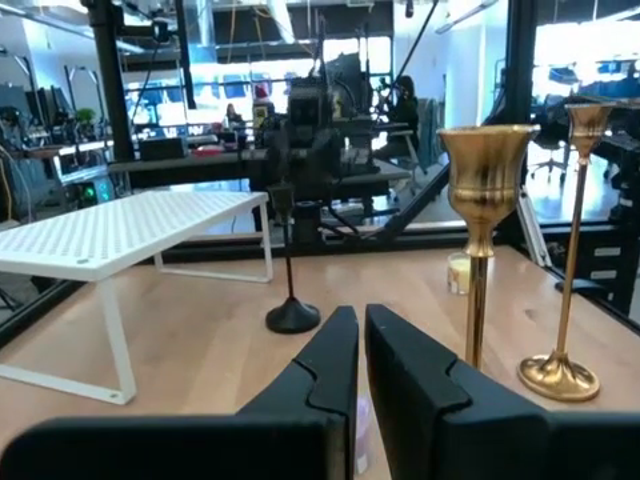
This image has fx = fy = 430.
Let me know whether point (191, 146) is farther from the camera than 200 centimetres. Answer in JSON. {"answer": false}
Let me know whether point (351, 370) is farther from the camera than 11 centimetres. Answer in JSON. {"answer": false}
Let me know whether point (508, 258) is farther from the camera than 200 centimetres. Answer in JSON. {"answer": false}
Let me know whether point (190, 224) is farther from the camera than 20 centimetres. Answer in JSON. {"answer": true}
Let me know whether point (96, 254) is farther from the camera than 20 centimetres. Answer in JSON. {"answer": true}
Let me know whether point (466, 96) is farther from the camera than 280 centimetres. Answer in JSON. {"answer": true}
